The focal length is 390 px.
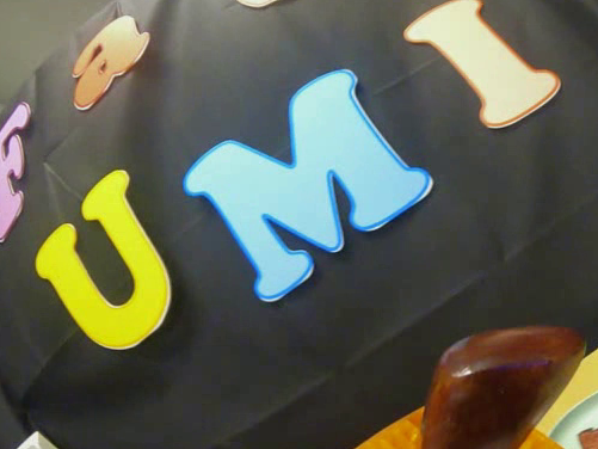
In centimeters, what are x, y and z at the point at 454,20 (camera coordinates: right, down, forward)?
(24.0, -43.3, 57.5)

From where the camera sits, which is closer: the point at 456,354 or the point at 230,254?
the point at 456,354

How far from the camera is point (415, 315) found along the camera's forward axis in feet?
1.855

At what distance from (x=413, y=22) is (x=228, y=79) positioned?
356 millimetres

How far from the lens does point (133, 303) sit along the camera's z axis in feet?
2.194

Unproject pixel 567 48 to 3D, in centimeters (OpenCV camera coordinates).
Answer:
(44.5, -39.0, 50.8)

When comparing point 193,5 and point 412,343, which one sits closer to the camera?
point 412,343

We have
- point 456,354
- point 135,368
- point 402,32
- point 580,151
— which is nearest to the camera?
point 456,354

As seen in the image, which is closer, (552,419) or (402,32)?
(552,419)

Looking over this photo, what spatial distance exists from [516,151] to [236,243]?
490 mm

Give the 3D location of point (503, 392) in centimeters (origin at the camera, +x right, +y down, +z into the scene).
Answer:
(3.4, 3.5, 5.5)

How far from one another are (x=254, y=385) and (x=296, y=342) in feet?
0.420

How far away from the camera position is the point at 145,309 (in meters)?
0.665

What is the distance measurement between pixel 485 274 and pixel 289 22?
25.21 inches

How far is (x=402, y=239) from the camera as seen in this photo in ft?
1.897

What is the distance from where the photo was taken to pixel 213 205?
65.8cm

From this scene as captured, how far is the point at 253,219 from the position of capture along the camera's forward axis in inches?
25.21

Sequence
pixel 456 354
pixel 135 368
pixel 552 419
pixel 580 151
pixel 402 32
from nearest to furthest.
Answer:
1. pixel 456 354
2. pixel 552 419
3. pixel 580 151
4. pixel 402 32
5. pixel 135 368

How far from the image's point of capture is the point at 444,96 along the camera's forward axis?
1.882 ft

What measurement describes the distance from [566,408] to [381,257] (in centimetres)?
37.3

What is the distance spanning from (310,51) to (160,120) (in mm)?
315

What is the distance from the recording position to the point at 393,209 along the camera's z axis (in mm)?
586

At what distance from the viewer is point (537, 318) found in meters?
0.504
